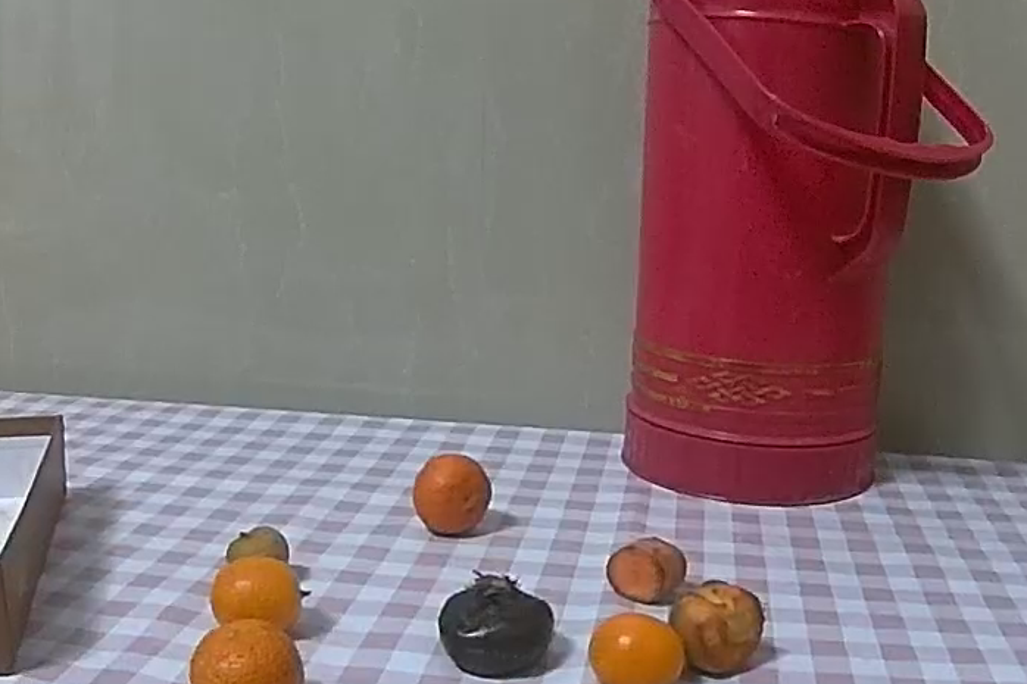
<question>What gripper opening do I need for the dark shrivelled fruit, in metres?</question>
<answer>0.043m.</answer>
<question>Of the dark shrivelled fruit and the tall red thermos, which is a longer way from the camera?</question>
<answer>The tall red thermos.</answer>
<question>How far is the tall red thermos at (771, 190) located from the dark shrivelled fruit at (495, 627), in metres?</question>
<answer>0.286m.</answer>
